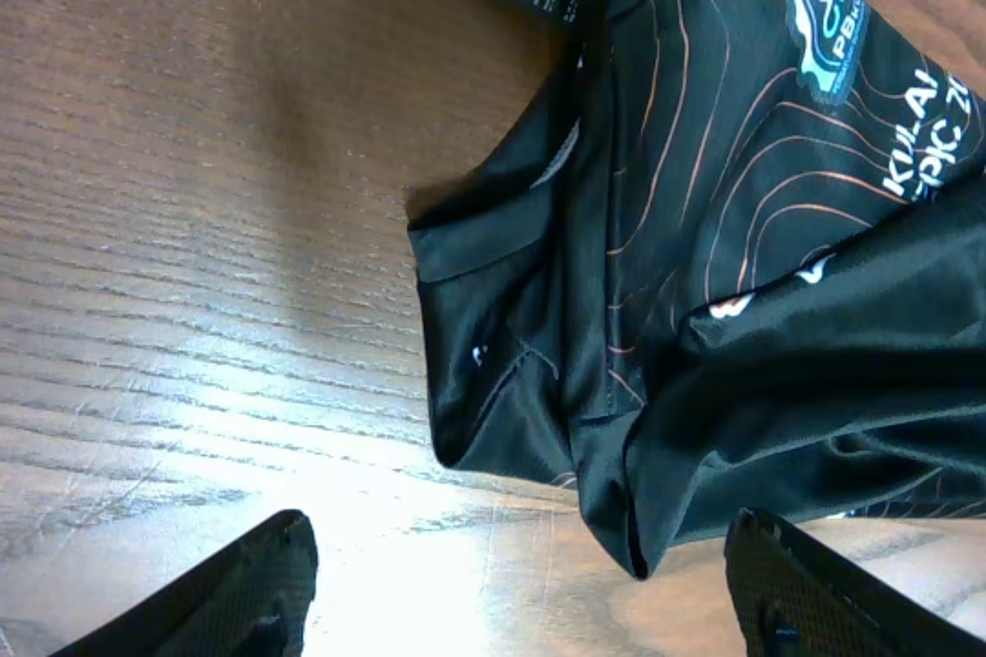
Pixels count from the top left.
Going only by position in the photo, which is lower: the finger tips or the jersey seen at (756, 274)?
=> the finger tips
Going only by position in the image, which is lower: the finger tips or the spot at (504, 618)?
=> the spot at (504, 618)
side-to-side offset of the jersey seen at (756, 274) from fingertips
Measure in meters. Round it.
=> 0.08 m to the right
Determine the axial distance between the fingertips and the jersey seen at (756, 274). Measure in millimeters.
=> 125 mm
